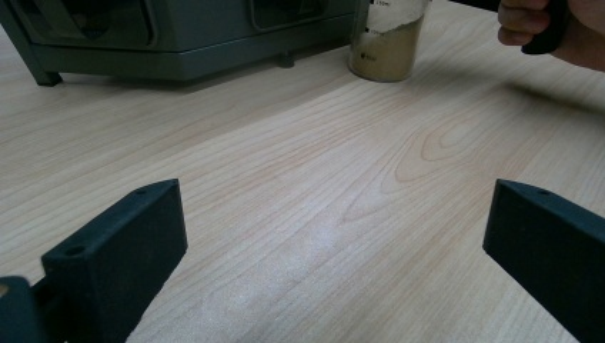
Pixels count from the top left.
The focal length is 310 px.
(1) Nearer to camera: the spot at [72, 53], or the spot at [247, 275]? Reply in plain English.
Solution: Looks like the spot at [247, 275].
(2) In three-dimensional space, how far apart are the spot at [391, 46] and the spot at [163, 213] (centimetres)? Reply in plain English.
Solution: approx 30.0 cm
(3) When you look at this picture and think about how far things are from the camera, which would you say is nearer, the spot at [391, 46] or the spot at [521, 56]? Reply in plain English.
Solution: the spot at [391, 46]
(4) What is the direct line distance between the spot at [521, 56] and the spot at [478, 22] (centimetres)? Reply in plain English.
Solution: Around 15.5 cm.
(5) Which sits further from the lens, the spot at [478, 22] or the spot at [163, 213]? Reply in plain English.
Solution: Farther: the spot at [478, 22]
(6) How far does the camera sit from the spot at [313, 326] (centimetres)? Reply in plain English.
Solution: Maybe 14.0 cm.
